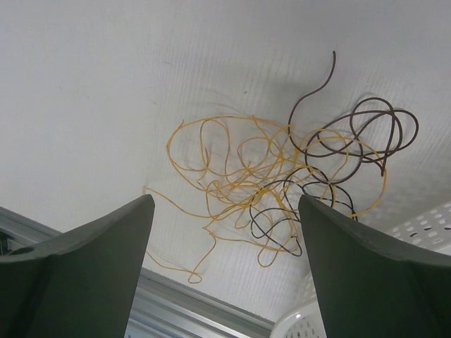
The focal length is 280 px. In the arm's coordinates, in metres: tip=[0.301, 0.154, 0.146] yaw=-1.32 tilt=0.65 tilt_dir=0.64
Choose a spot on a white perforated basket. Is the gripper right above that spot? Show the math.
White perforated basket: pixel (428, 230)
Going straight down, the gripper lands at: (264, 145)
Error right in the image ≈ 0.140 m
Error up in the image ≈ -0.050 m
Image right, in the arm's axes = (cos(yaw), sin(yaw)) = (cos(-1.32), sin(-1.32)) = (0.248, -0.969)
Image up, in the arm's axes = (-sin(yaw), cos(yaw)) = (0.969, 0.248)
Move = error right × image right + error up × image up = 0.140 × (0.248, -0.969) + (-0.050) × (0.969, 0.248) = (-0.014, -0.148) m
New position = tip + move = (0.301, 0.154) + (-0.014, -0.148) = (0.287, 0.006) m
Distance to move = √((-0.014)² + (-0.148)²) = 0.149 m
Lined up (within 0.02 m)? 0.149 ≥ 0.02, so no
